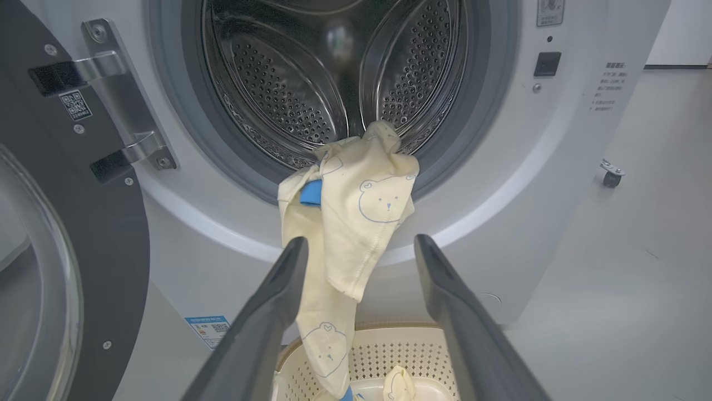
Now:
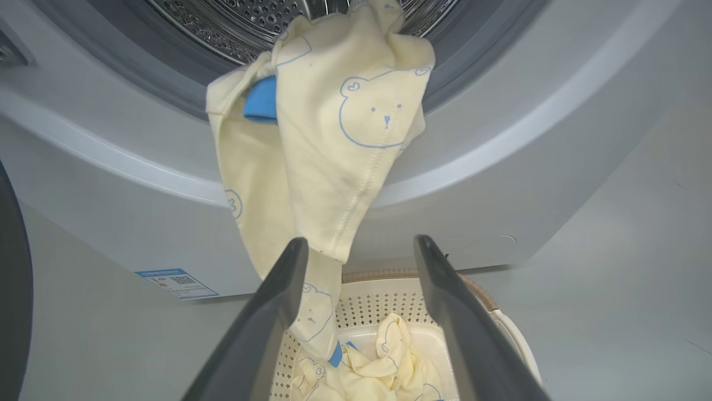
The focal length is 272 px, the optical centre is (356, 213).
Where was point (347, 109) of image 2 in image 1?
[364, 199]
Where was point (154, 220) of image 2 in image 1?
[220, 273]
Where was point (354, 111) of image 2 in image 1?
[368, 200]
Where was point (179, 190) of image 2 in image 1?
[246, 250]
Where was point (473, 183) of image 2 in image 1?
[450, 251]
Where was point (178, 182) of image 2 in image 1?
[247, 245]
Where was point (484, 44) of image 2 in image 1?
[442, 169]
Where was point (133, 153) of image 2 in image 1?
[223, 225]
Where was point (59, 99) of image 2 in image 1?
[189, 190]
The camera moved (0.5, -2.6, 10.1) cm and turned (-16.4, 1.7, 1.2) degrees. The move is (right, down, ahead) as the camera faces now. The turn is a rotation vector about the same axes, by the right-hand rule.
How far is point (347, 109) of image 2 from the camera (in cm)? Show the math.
In image 1: (364, 199)
Lens distortion: small
Corrected for the turn = (364, 199) rotated by (16.4, -1.7, -1.2) degrees = (355, 117)
Shift in x = 355 - 347 = 8 px, too small to triangulate
Depth by eye ≈ 14.0 cm
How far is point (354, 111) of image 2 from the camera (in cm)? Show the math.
In image 1: (368, 200)
Lens distortion: small
Corrected for the turn = (368, 200) rotated by (16.4, -1.7, -1.2) degrees = (359, 118)
Shift in y = 118 - 111 = 7 px, too small to triangulate
Depth by eye ≈ 14.0 cm
